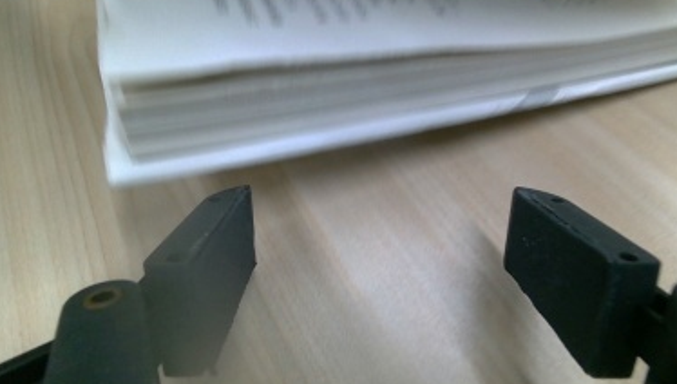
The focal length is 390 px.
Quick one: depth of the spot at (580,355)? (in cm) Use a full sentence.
The spot at (580,355) sits 6.9 centimeters from the camera.
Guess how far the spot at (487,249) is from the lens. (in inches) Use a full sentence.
The estimated depth of the spot at (487,249) from the camera is 4.4 inches.
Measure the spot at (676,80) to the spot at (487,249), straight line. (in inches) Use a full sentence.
The distance from the spot at (676,80) to the spot at (487,249) is 4.2 inches.
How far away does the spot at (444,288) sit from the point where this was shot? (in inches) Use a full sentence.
The spot at (444,288) has a depth from the camera of 4.2 inches.
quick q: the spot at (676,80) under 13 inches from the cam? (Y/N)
Y
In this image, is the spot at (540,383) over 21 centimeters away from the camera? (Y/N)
N
